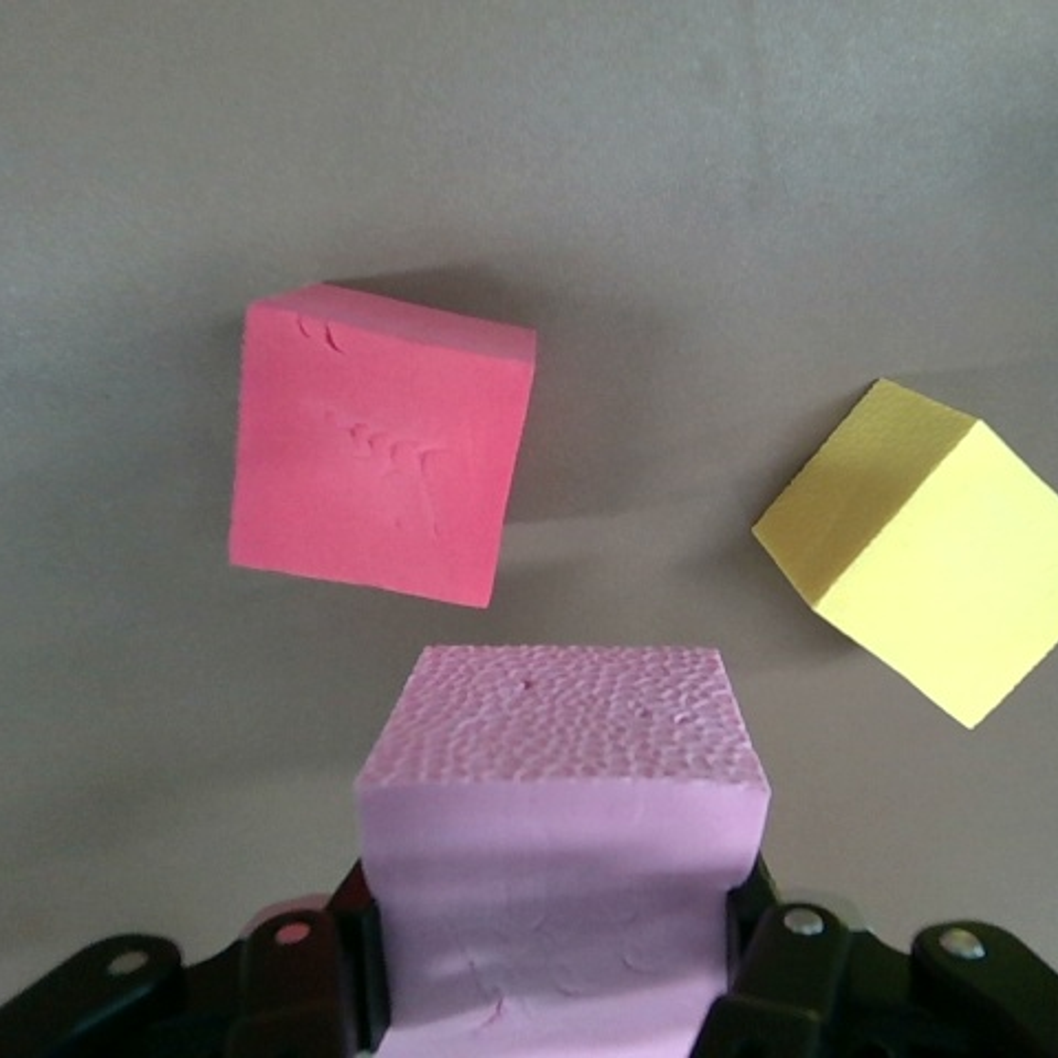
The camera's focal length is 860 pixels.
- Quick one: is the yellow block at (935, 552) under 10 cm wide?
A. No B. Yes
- B. Yes
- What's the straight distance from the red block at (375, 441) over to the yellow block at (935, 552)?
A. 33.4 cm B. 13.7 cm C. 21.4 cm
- B. 13.7 cm
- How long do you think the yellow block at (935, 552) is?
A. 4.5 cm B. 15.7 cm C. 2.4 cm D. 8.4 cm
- D. 8.4 cm
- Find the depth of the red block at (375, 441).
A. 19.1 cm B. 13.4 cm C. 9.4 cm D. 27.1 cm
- A. 19.1 cm
